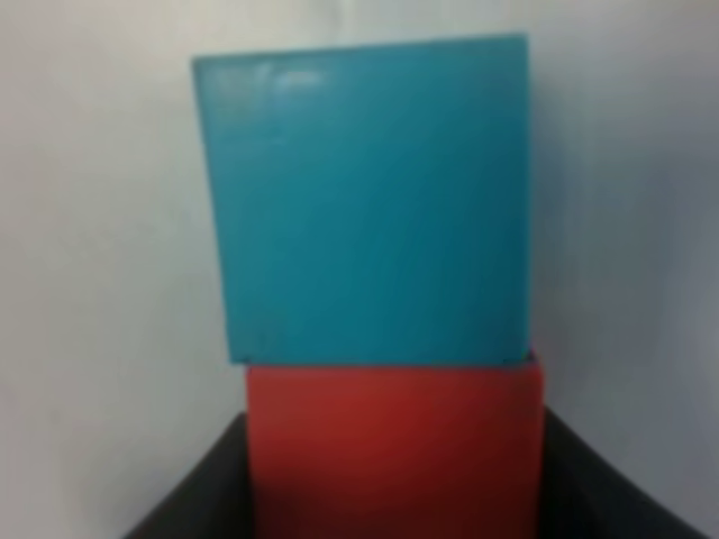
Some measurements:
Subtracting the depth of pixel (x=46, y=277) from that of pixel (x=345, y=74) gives -0.04 m.
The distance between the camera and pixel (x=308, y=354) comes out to 0.09 m.
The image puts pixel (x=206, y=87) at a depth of 0.09 m.
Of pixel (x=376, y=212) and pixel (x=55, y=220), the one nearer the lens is pixel (x=376, y=212).
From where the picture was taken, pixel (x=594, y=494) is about 0.10 m away.
